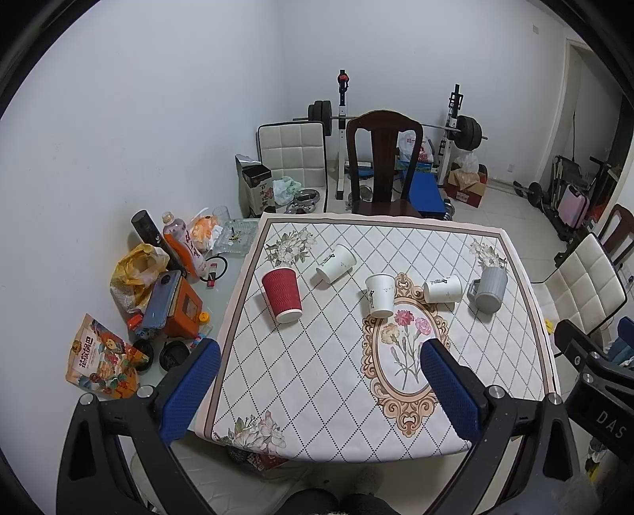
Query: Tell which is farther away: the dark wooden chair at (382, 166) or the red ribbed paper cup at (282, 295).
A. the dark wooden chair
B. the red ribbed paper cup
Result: A. the dark wooden chair
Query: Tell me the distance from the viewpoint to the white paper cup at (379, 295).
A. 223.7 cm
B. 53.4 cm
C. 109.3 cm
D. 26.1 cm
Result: B. 53.4 cm
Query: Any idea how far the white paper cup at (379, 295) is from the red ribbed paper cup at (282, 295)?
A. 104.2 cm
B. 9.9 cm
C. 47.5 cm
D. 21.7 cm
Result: D. 21.7 cm
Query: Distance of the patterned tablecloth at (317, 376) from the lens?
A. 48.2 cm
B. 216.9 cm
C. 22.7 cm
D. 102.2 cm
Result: A. 48.2 cm
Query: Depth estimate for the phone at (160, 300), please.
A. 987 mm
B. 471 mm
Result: B. 471 mm
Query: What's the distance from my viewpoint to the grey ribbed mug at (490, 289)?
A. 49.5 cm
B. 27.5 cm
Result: A. 49.5 cm
